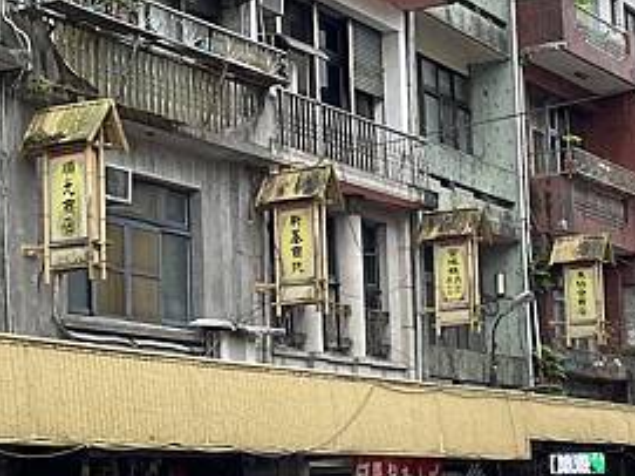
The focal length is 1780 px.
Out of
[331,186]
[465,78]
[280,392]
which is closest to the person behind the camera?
[280,392]

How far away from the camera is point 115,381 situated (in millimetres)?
17625

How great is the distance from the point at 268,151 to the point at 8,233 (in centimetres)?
573

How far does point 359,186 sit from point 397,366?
3089 mm

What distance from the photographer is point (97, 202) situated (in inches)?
752

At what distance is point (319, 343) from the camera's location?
2620 cm

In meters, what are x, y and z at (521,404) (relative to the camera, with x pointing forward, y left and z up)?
(26.36, -3.02, -2.47)

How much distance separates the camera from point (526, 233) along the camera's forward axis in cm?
3335

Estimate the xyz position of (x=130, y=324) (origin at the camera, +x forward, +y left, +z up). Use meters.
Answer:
(21.50, 2.27, -1.05)

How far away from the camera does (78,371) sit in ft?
56.2

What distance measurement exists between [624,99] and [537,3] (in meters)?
5.38

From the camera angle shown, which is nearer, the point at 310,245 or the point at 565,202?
the point at 310,245

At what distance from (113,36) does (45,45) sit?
1105mm

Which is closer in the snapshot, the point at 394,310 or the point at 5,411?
the point at 5,411

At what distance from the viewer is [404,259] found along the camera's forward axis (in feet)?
95.0

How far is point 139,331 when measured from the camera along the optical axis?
21658 mm

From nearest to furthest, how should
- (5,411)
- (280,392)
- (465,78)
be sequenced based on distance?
(5,411) → (280,392) → (465,78)

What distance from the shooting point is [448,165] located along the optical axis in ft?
103

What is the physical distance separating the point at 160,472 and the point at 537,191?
49.5 ft

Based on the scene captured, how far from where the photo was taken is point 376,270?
28.7m

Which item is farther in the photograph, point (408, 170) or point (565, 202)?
point (565, 202)

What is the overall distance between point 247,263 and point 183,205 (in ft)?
4.38

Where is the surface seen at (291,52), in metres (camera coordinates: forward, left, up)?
(27.02, 0.39, 2.81)
